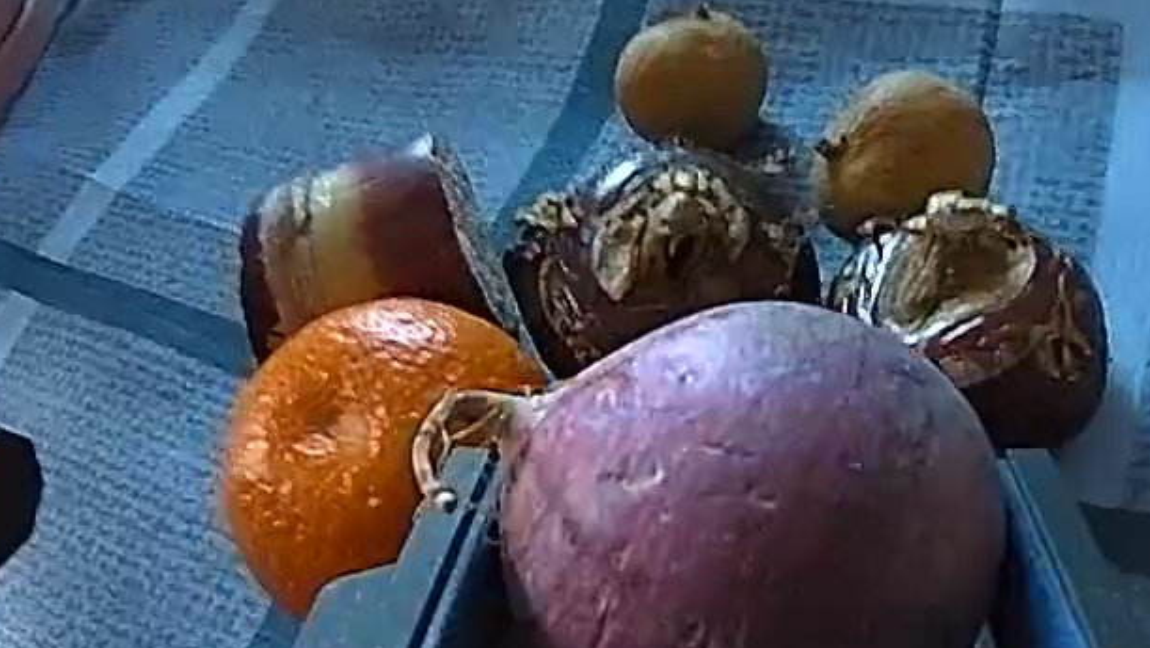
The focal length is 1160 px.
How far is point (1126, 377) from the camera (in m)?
0.156
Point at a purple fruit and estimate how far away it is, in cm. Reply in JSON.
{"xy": [753, 517], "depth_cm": 9.0}
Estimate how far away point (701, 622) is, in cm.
8.7
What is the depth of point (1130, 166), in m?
0.182
